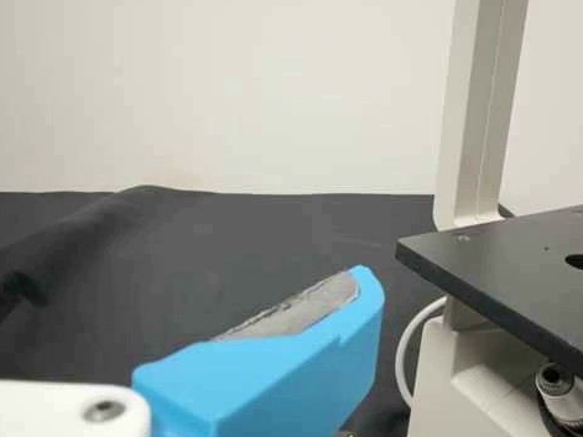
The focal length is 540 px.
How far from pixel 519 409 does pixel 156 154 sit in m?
0.85

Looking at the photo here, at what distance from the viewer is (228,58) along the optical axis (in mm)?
950

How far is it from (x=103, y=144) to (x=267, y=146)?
0.32 meters

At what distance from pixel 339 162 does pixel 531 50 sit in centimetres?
36.7

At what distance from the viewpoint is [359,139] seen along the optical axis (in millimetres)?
978

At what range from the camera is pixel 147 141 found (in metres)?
1.02

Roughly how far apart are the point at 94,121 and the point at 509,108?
858 mm

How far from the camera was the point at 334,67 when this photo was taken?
0.94m

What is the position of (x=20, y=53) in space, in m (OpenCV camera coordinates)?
(-0.487, -0.296, 0.983)

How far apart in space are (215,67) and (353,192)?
33.8 centimetres

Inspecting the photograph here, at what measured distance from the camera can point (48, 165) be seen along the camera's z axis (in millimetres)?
1059

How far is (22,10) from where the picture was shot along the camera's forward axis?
954mm

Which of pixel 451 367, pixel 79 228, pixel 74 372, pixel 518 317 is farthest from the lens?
pixel 79 228

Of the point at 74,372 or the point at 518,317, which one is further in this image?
the point at 74,372

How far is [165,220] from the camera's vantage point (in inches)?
35.53

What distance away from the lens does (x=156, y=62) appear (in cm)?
96.5

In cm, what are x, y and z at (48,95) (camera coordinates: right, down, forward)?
(-44.8, -22.7, 100.7)

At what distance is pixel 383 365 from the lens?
506mm

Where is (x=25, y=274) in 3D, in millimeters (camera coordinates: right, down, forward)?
(-312, 65, 642)

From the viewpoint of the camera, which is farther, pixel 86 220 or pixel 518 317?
pixel 86 220

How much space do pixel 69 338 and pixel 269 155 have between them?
0.53m

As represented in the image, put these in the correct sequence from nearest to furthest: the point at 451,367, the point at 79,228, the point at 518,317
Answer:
the point at 518,317 < the point at 451,367 < the point at 79,228

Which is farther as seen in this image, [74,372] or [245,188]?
[245,188]
